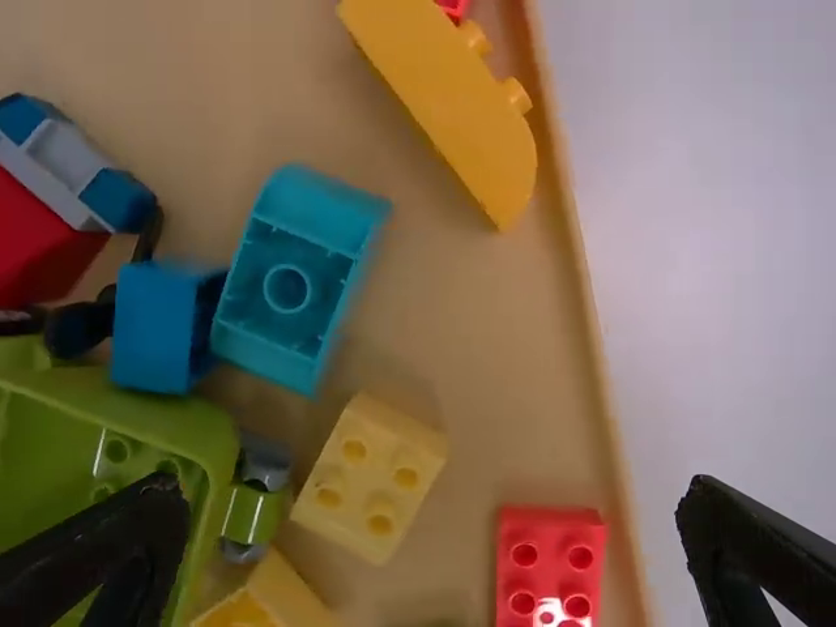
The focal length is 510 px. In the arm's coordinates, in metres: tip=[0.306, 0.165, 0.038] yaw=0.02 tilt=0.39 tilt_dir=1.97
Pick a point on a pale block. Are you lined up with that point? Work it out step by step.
Pale block: at (370, 480)
Going straight down, the gripper lands at: (462, 407)
Gap right in the image ≈ -0.024 m
Gap up in the image ≈ -0.017 m
Image right, in the arm's axes = (cos(yaw), sin(yaw)) = (cos(0.02), sin(0.02)) = (1.000, 0.020)
Image up, in the arm's axes = (-sin(yaw), cos(yaw)) = (-0.020, 1.000)
Move = gap right · image right + gap up · image up = -0.024 · (1.000, 0.020) + (-0.017) · (-0.020, 1.000) = (-0.024, -0.017) m
New position = tip + move = (0.306, 0.165) + (-0.024, -0.017) = (0.282, 0.148) m
Distance to move = √((-0.024)² + (-0.017)²) = 0.029 m
Lined up (within 0.02 m)? 0.029 ≥ 0.02, so no
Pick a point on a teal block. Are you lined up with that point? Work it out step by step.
Teal block: at (295, 268)
Going straight down, the gripper lands at: (462, 407)
Gap right in the image ≈ -0.042 m
Gap up in the image ≈ 0.044 m
Image right, in the arm's axes = (cos(yaw), sin(yaw)) = (cos(0.02), sin(0.02)) = (1.000, 0.020)
Image up, in the arm's axes = (-sin(yaw), cos(yaw)) = (-0.020, 1.000)
Move = gap right · image right + gap up · image up = -0.042 · (1.000, 0.020) + 0.044 · (-0.020, 1.000) = (-0.043, 0.043) m
New position = tip + move = (0.306, 0.165) + (-0.043, 0.043) = (0.263, 0.208) m
Distance to move = √((-0.043)² + 0.043²) = 0.061 m
Lined up (within 0.02 m)? 0.061 ≥ 0.02, so no
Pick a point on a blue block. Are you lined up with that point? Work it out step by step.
Blue block: at (161, 325)
Going straight down, the gripper lands at: (462, 407)
Gap right in the image ≈ -0.074 m
Gap up in the image ≈ 0.029 m
Image right, in the arm's axes = (cos(yaw), sin(yaw)) = (cos(0.02), sin(0.02)) = (1.000, 0.020)
Image up, in the arm's axes = (-sin(yaw), cos(yaw)) = (-0.020, 1.000)
Move = gap right · image right + gap up · image up = -0.074 · (1.000, 0.020) + 0.029 · (-0.020, 1.000) = (-0.075, 0.028) m
New position = tip + move = (0.306, 0.165) + (-0.075, 0.028) = (0.231, 0.193) m
Distance to move = √((-0.075)² + 0.028²) = 0.080 m
Lined up (within 0.02 m)? 0.080 ≥ 0.02, so no
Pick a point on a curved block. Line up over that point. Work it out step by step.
Curved block: at (452, 97)
Going straight down, the gripper lands at: (462, 407)
Gap right in the image ≈ 0.001 m
Gap up in the image ≈ 0.083 m
Image right, in the arm's axes = (cos(yaw), sin(yaw)) = (cos(0.02), sin(0.02)) = (1.000, 0.020)
Image up, in the arm's axes = (-sin(yaw), cos(yaw)) = (-0.020, 1.000)
Move = gap right · image right + gap up · image up = 0.001 · (1.000, 0.020) + 0.083 · (-0.020, 1.000) = (-0.001, 0.083) m
New position = tip + move = (0.306, 0.165) + (-0.001, 0.083) = (0.305, 0.248) m
Distance to move = √((-0.001)² + 0.083²) = 0.083 m
Lined up before moving (within 0.02 m)? 0.083 ≥ 0.02, so no
